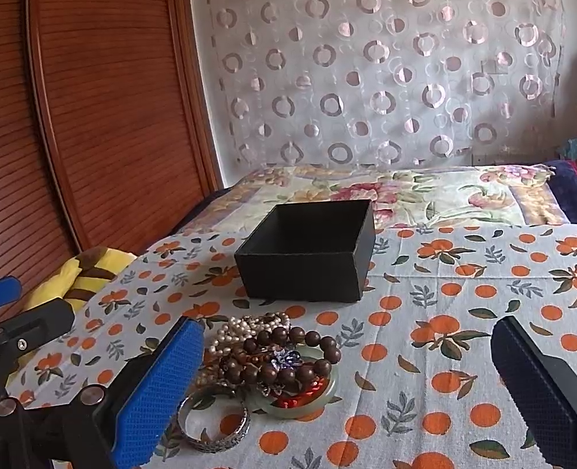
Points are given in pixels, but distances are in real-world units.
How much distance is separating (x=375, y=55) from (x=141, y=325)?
6.653 ft

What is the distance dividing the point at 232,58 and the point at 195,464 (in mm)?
2411

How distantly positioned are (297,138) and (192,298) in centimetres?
202.7

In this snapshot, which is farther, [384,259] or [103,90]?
[103,90]

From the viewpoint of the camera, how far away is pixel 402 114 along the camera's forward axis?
2.005m

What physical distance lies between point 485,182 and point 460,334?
1.110 m

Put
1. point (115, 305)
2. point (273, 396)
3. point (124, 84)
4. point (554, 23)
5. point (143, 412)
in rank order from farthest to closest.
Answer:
point (554, 23)
point (124, 84)
point (115, 305)
point (273, 396)
point (143, 412)

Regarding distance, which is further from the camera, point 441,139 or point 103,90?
point 441,139

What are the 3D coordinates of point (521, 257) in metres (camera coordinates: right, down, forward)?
(0.254, 0.028, 0.330)

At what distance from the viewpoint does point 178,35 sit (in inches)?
50.24

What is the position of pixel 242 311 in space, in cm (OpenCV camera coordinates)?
(-4.9, 8.1, 36.9)

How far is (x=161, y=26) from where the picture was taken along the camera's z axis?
118.3cm

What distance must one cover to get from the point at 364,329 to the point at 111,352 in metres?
0.273

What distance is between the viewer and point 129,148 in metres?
1.117

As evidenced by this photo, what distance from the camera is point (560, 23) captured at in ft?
4.423

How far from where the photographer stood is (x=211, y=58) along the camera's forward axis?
222.3 centimetres

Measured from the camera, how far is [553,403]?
0.057 meters

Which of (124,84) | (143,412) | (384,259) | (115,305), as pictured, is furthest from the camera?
(124,84)

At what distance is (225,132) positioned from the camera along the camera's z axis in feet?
8.028

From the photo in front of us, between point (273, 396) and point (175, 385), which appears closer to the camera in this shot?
point (175, 385)

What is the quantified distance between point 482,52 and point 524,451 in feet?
7.031

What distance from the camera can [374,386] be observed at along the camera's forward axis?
24.6 cm

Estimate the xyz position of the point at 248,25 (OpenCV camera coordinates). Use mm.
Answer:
(-315, -1361, 2042)
